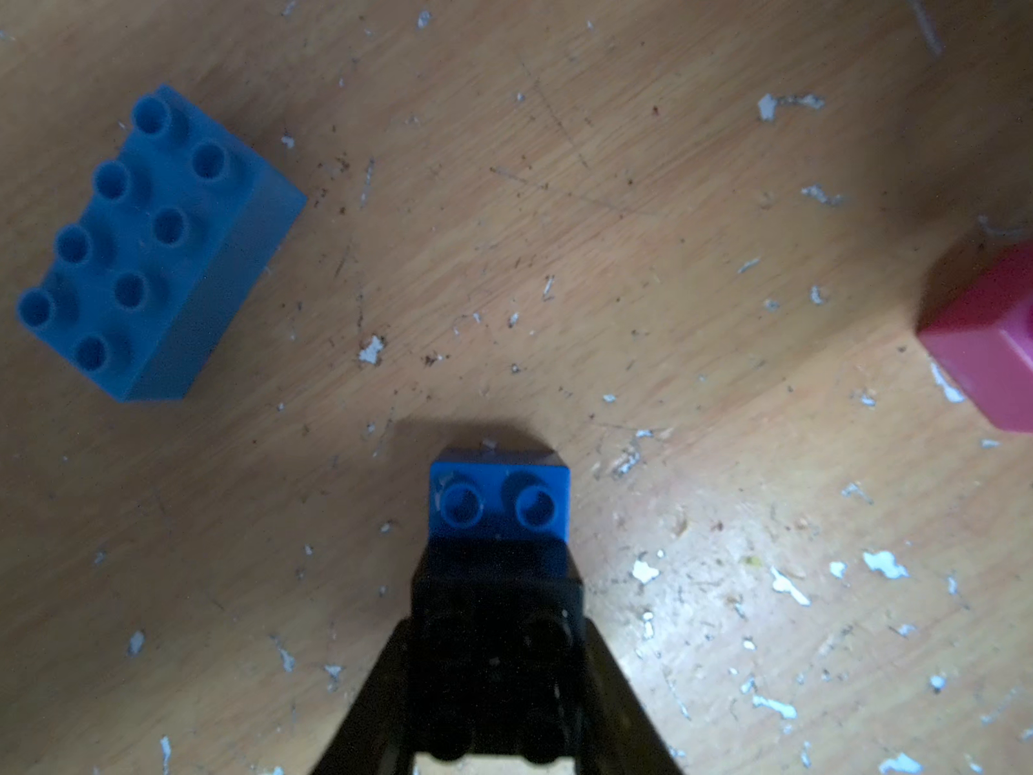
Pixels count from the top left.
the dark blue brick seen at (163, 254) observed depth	9.3 cm
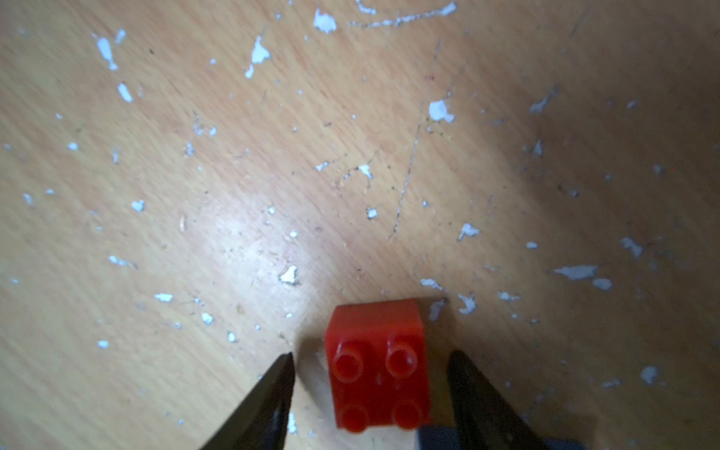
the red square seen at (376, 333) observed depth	7.8 cm
